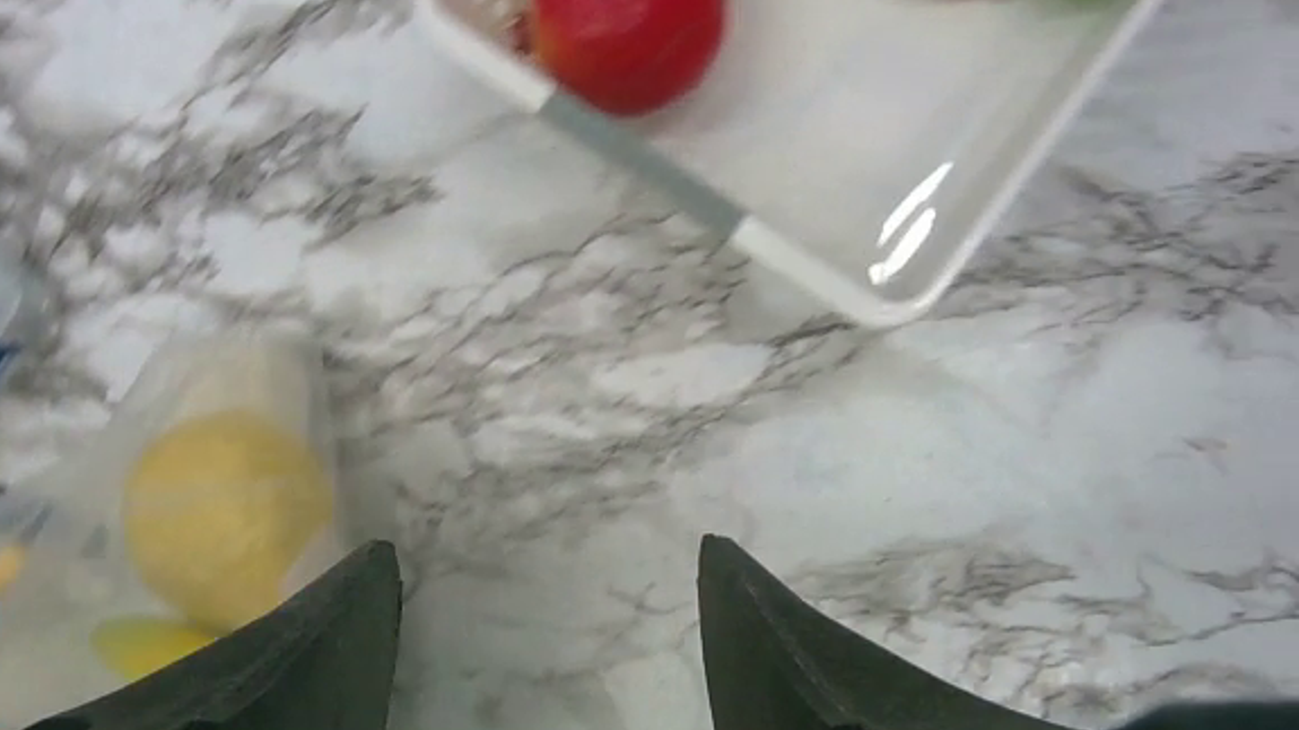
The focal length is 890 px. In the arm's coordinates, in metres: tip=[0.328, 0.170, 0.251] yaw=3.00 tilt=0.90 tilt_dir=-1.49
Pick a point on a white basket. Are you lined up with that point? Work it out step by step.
White basket: pixel (870, 120)
Where the gripper would land if it went straight down: (715, 485)
Offset right in the image ≈ 0.065 m
Offset up in the image ≈ 0.146 m
Image right, in the arm's axes = (cos(yaw), sin(yaw)) = (cos(3.00), sin(3.00)) = (-0.990, 0.141)
Image up, in the arm's axes = (-sin(yaw), cos(yaw)) = (-0.141, -0.990)
Move = offset right × image right + offset up × image up = 0.065 × (-0.990, 0.141) + 0.146 × (-0.141, -0.990) = (-0.085, -0.135) m
Goal = tip + move = (0.328, 0.170) + (-0.085, -0.135) = (0.243, 0.035) m
Distance to move = √((-0.085)² + (-0.135)²) = 0.160 m
Lined up (within 0.02 m)? 0.160 ≥ 0.02, so no
